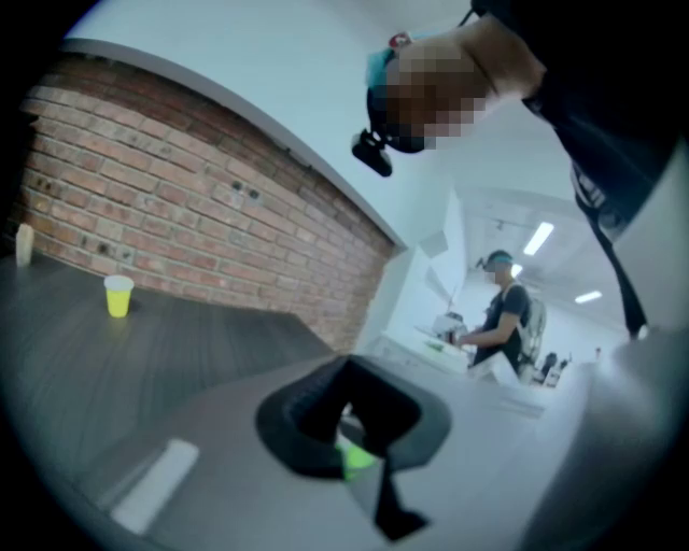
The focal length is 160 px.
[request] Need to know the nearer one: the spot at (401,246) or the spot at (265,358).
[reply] spot at (265,358)
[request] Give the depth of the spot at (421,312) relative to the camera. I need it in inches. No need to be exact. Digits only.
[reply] 92
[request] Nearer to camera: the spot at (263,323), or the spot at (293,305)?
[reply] spot at (263,323)
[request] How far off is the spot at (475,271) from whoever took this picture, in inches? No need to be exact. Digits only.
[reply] 189
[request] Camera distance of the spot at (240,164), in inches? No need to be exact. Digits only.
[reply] 18
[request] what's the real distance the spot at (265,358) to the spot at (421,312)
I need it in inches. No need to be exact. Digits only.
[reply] 96
